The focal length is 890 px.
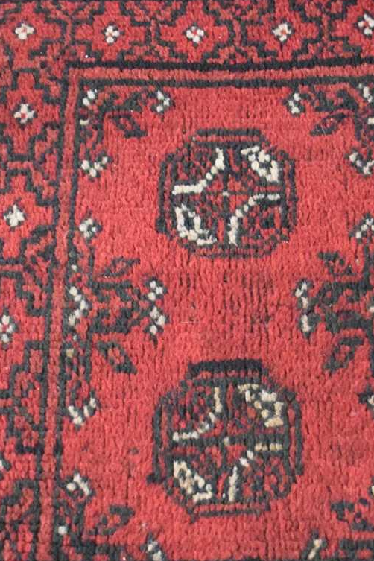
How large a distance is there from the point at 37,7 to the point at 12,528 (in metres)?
0.77

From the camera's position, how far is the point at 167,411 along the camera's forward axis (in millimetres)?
1167

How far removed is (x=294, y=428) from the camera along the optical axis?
1.15 meters

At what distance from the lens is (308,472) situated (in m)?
1.13

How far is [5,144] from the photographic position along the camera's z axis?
4.34 feet

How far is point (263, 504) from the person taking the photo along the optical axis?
3.65 ft

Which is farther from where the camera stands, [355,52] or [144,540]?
[355,52]

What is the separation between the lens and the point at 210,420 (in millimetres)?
1159

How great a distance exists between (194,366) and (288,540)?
26 cm

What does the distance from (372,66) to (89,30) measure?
42cm

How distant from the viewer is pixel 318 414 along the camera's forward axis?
1.15 meters

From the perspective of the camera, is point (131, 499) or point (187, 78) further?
point (187, 78)

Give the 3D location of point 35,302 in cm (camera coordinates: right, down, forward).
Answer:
(-21, 3, 123)

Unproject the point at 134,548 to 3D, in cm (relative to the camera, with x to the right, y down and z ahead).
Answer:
(-7, 34, 110)

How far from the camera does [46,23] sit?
4.51 ft

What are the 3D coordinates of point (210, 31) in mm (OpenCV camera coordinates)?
(36, -367, 1363)

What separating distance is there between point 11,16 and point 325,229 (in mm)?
572

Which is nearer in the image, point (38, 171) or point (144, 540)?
point (144, 540)

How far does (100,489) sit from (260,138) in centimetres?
55

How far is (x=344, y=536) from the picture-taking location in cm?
109

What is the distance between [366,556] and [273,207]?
496 mm
